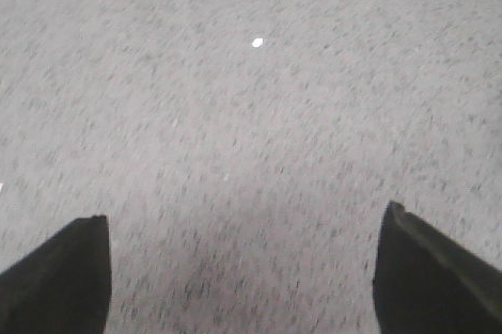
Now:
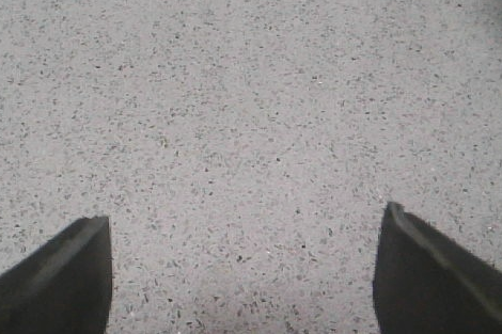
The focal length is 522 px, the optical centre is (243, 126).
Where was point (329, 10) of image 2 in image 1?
[344, 140]
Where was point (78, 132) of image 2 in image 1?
hidden
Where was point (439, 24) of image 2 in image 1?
[463, 149]
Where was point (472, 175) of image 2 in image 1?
out of view
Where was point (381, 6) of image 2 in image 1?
[400, 131]
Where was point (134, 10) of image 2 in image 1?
[135, 160]
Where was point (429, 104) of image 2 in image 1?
hidden
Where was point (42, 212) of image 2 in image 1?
out of view
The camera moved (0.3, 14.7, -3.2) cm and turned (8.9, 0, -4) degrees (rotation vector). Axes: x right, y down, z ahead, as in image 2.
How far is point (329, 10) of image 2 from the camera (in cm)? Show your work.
In image 1: (344, 140)
Lens distortion: small
With the camera's turn undone = (344, 140) rotated by (-8.9, 0, 4) degrees = (342, 229)
Disparity in y = 229 − 10 = 219 px
Pixels from centre = 229 − 126 = 103 px
Depth = (focal length × move down − pixels from centre × move ahead) ÷ disparity = (522 × 14.7 − 103 × (-3.2)) ÷ 219 = (7673.4 − (-329.6)) ÷ 219 = 8003 ÷ 219 = 36.5 cm
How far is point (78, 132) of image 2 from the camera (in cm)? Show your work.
In image 1: hidden, so can't triangulate
Depth ≈ 30.0 cm
